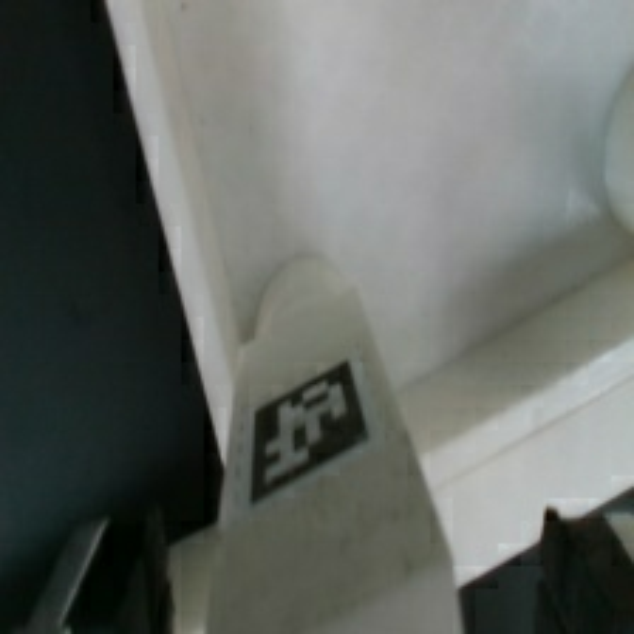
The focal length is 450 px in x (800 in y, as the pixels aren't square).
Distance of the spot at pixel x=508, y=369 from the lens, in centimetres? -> 14 centimetres
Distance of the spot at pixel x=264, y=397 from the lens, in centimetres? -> 9 centimetres
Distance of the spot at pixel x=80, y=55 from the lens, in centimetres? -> 12 centimetres
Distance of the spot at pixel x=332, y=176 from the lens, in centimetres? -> 14 centimetres
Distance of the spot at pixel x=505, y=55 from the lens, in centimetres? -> 13 centimetres
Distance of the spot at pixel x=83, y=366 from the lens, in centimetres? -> 14 centimetres
